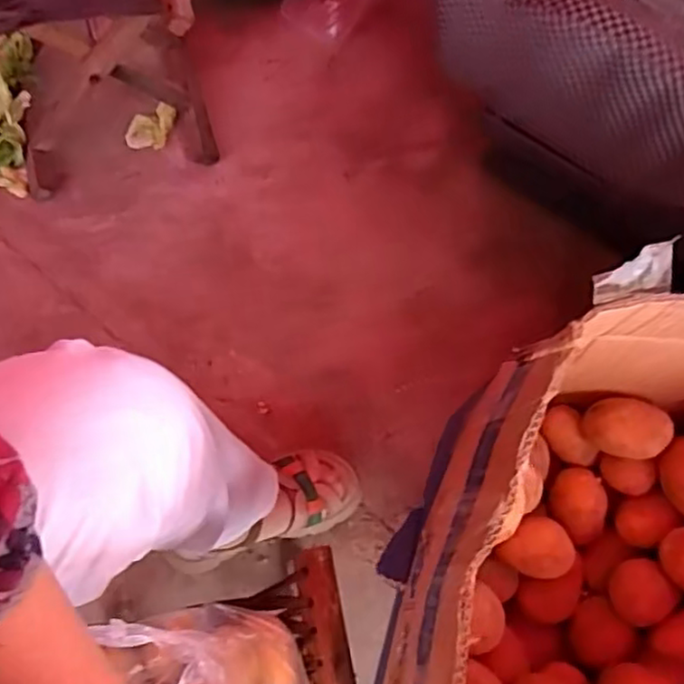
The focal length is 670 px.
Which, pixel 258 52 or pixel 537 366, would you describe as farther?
pixel 258 52

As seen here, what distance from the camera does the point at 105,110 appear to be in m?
1.13

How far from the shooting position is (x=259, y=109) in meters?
1.21

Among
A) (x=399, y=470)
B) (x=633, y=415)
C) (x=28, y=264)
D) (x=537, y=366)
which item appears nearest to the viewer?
(x=537, y=366)

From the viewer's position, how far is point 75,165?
3.565 feet

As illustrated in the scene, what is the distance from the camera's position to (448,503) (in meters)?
0.43

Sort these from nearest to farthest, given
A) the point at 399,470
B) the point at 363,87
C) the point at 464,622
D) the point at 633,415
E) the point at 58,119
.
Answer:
the point at 464,622 → the point at 633,415 → the point at 399,470 → the point at 58,119 → the point at 363,87

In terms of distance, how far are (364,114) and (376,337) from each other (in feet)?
1.40

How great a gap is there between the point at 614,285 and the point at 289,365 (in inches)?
24.40

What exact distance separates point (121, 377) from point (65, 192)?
0.75 m

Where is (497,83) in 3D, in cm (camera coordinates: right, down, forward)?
(15.2, -25.4, 70.4)

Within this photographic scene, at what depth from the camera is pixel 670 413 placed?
1.784ft

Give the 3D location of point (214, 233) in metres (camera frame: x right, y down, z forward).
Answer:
(-0.205, -0.168, 1.070)

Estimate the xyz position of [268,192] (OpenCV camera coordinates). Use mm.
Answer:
(-123, -238, 1100)

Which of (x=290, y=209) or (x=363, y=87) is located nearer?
(x=290, y=209)

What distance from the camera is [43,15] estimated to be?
0.83 metres

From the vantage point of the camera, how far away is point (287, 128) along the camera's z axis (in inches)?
46.79

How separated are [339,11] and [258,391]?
0.78 meters

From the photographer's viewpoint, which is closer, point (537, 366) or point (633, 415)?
point (537, 366)

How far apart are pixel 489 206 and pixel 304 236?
0.989ft

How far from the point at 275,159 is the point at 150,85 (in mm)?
233

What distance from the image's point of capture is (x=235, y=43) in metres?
1.28

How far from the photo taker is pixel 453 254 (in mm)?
1070
